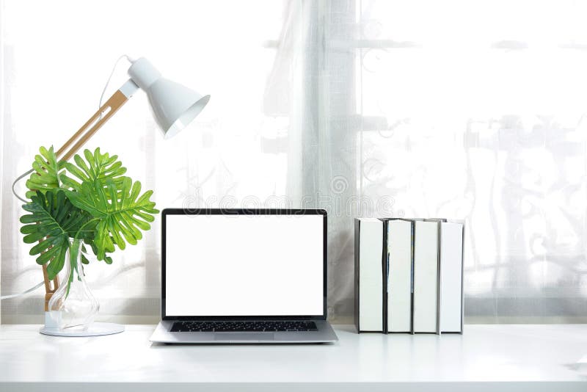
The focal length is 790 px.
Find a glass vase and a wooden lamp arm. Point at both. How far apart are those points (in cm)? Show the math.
Glass vase: pixel (73, 295), depth ≈ 145.6 cm
Wooden lamp arm: pixel (82, 141), depth ≈ 147.1 cm
Gap in the image plane ≈ 28.6 cm
Depth gap = 147.1 - 145.6 = 1.5 cm
Total distance = √(gap in the image plane² + depth gap²) = √(28.6² + 1.5²) = 28.6 cm
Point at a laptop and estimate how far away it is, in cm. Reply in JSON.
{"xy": [243, 276], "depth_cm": 150.1}
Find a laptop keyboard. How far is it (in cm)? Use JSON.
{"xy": [243, 327], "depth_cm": 144.0}
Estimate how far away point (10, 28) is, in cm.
157.9
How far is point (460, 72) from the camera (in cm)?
161.6
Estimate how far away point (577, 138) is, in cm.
162.4
